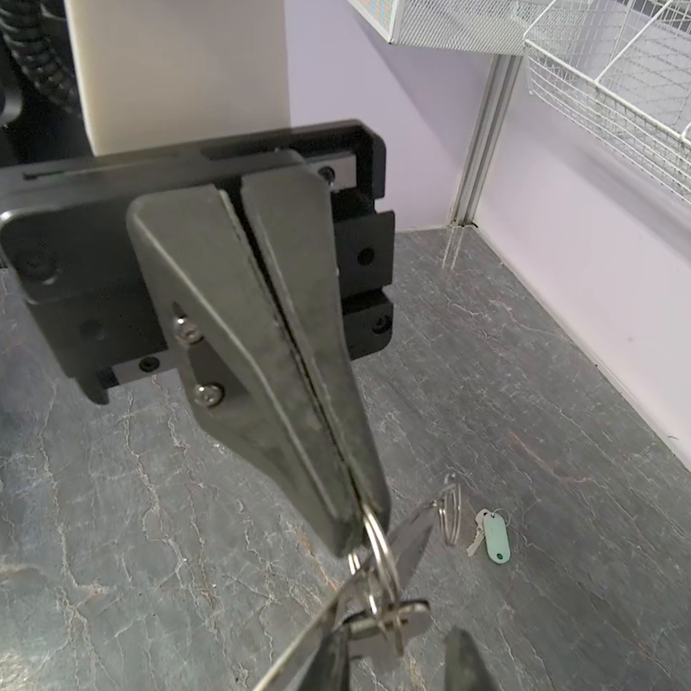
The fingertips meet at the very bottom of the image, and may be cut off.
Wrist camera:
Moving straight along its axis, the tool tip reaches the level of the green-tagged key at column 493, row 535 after 30.1 cm.
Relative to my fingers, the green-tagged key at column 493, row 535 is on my right.
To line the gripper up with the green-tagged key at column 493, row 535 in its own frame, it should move 9.7 cm right and 24.0 cm down.
